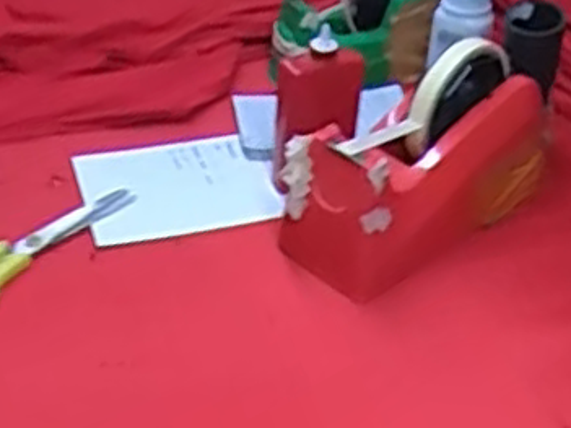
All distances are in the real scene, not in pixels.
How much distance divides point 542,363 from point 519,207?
13.1 cm

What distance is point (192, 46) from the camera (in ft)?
2.717

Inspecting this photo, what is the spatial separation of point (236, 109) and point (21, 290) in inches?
9.75

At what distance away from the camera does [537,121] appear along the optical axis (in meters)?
0.682

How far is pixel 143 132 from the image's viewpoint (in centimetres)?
76.7

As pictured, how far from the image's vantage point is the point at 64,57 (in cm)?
80.5

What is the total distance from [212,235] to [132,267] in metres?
0.063

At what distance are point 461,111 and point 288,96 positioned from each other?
0.111 metres

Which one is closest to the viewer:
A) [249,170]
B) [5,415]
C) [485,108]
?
[5,415]

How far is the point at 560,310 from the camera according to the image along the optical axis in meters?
0.629

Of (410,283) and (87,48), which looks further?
(87,48)

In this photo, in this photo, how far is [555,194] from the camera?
2.368ft

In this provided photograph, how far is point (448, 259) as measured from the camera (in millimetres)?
658

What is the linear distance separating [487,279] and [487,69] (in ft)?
0.434

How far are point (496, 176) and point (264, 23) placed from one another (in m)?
0.304

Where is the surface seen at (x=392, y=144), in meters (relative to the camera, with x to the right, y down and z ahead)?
(0.066, -0.043, 0.625)

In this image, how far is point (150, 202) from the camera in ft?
2.220

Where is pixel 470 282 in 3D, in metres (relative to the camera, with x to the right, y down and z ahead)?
(0.115, 0.043, 0.636)

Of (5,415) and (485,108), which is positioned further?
(485,108)

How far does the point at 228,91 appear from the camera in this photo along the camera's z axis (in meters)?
0.816

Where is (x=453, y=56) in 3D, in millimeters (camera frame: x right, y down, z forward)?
(103, -97, 624)

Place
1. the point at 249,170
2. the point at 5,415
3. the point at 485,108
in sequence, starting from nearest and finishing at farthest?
the point at 5,415
the point at 485,108
the point at 249,170

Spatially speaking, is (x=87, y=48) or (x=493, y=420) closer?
(x=493, y=420)
